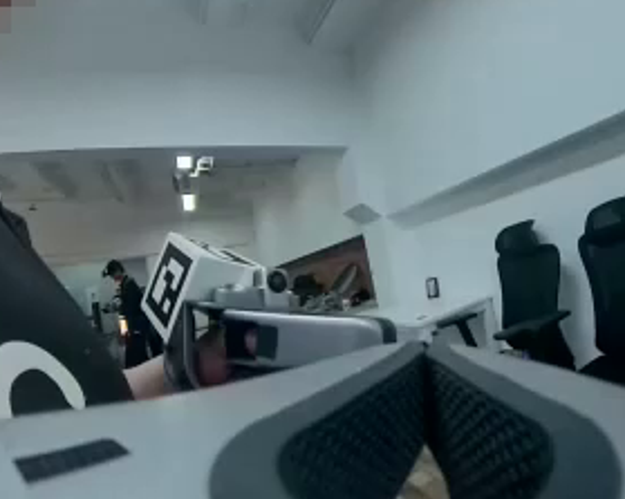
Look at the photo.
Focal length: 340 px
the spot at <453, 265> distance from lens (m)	2.1
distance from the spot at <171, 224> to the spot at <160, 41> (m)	3.3
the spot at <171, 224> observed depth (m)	5.4
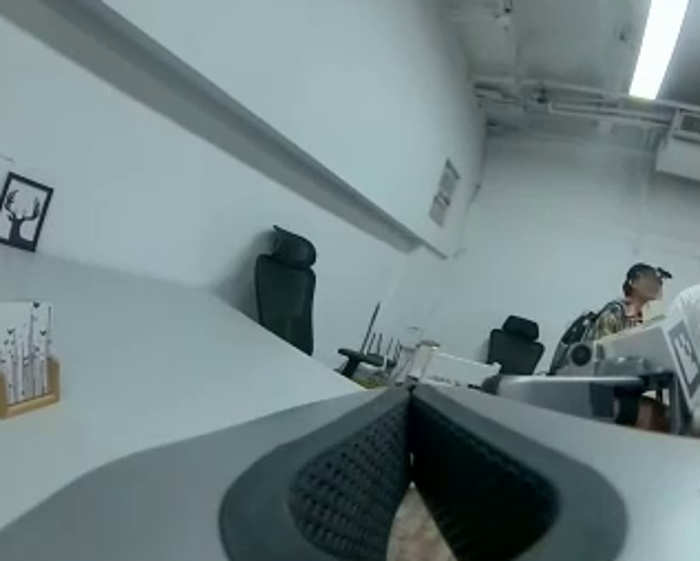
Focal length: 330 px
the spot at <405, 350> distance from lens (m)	2.7
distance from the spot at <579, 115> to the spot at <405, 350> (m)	2.5
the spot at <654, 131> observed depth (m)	2.0
